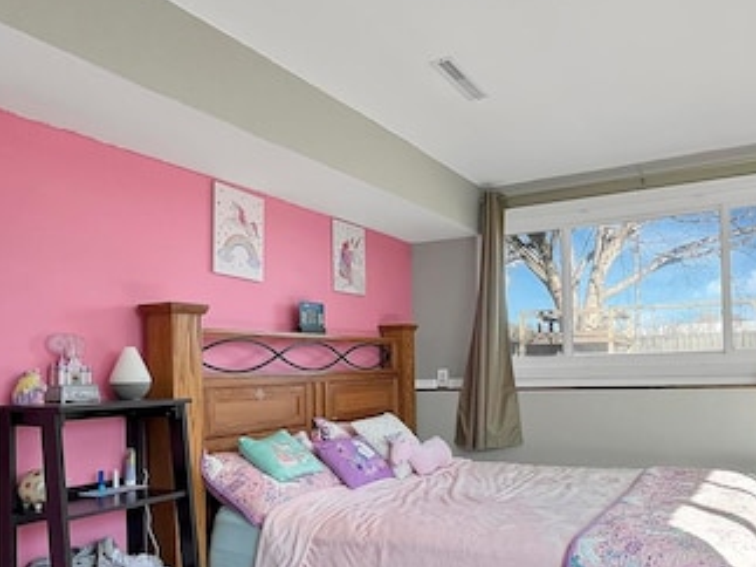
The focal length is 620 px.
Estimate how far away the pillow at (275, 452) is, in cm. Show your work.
Endpoints: (242, 436), (308, 476)
Real size ≈ 35.0 cm
Apparent size = √((308 - 242)² + (476 - 436)²) = 77 px
Distance from the camera = focal length · real size / apparent size = 620 · 35.0 / 77 = 281.8 cm
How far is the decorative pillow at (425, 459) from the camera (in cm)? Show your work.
Endpoints: (389, 458), (452, 452)
Real size ≈ 34.9 cm
Apparent size = √((452 - 389)² + (458 - 452)²) = 63 px
Distance from the camera = focal length · real size / apparent size = 620 · 34.9 / 63 = 343.5 cm
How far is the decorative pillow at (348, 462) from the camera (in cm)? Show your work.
Endpoints: (314, 443), (393, 476)
Real size ≈ 41.8 cm
Apparent size = √((393 - 314)² + (476 - 443)²) = 86 px
Distance from the camera = focal length · real size / apparent size = 620 · 41.8 / 86 = 301.3 cm
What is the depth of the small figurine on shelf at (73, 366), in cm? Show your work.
Endpoints: (72, 333), (72, 404)
Real size ≈ 25.2 cm
Apparent size = 404 - 333 = 71 px
Distance from the camera = focal length · real size / apparent size = 620 · 25.2 / 71 = 220.1 cm
